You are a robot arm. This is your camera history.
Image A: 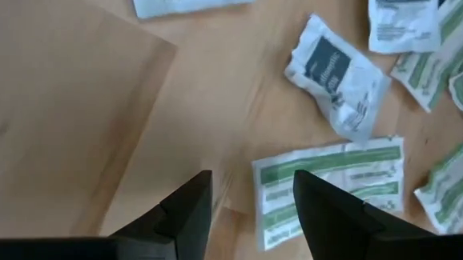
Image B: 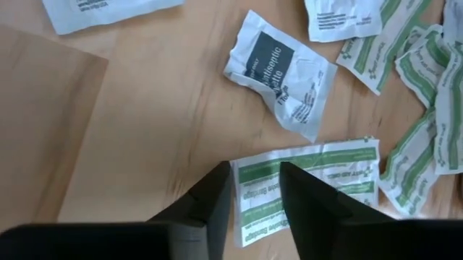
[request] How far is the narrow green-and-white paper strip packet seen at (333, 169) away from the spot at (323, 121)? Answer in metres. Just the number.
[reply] 0.023
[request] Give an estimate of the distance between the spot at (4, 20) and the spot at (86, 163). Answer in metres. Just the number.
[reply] 0.046
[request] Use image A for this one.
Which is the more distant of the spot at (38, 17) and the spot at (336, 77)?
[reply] spot at (336, 77)
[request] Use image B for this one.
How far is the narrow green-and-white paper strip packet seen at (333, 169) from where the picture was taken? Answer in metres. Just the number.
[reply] 0.110
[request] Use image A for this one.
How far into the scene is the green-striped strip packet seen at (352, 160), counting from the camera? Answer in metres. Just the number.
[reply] 0.129
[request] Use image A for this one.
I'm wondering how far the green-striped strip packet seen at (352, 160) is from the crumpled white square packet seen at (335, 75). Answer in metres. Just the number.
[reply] 0.043
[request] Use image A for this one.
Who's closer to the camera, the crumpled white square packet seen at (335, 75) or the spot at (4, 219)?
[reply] spot at (4, 219)
